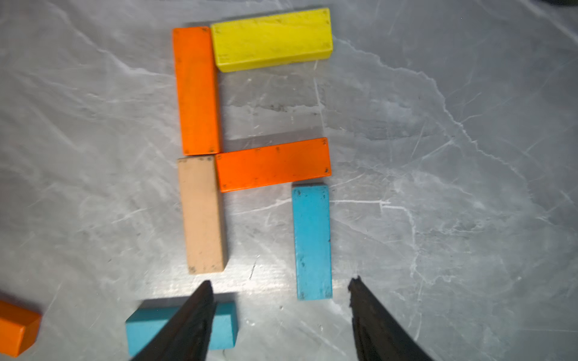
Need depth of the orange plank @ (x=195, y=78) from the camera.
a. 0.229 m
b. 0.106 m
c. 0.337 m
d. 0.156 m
d
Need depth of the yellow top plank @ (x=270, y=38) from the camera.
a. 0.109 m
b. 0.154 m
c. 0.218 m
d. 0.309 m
b
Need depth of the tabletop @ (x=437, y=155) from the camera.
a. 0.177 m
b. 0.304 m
a
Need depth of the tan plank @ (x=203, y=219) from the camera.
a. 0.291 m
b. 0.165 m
b
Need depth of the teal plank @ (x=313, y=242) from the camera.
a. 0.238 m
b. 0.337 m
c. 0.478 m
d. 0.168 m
d
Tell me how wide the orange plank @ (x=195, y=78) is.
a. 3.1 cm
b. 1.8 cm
a
